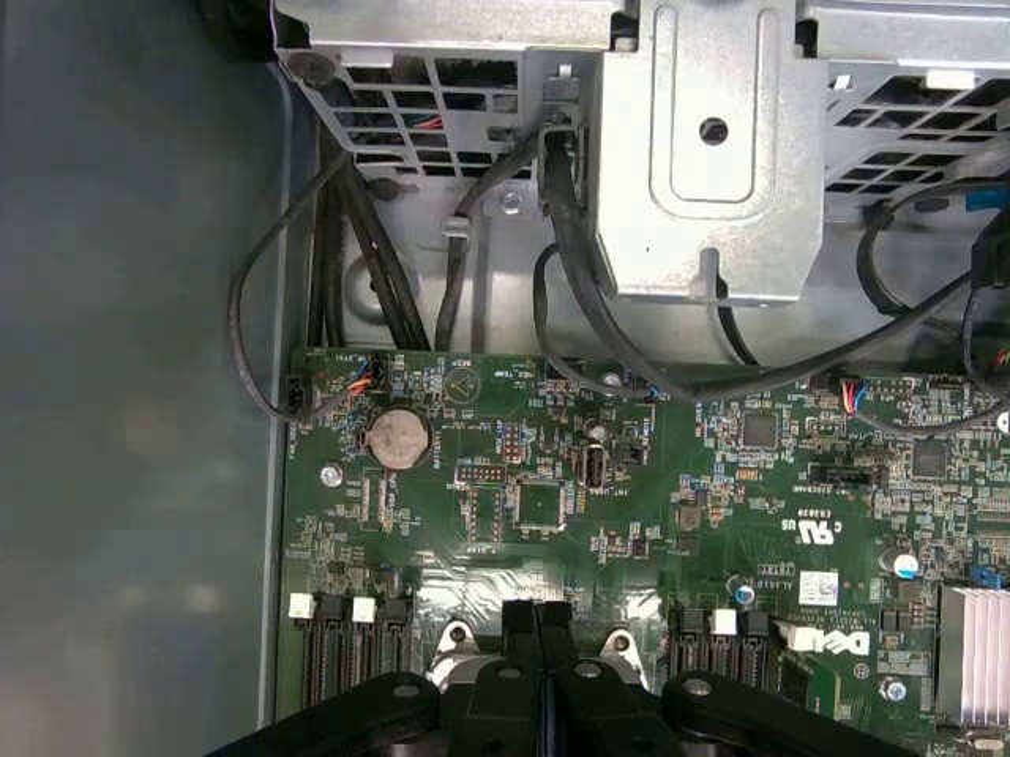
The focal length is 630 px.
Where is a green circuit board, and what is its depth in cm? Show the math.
Position in the image: (553, 489)
Edge pixels: (282, 529), (998, 571)
Size in the image = √((998 − 282)² + (571 − 529)²) = 717 px
Actual size ≈ 24.5 cm
Depth = focal length × actual size ÷ size in the image = 630 × 24.5 ÷ 717 = 21.5 cm
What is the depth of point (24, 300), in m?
0.094
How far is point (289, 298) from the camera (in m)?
0.216
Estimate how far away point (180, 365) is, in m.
0.148
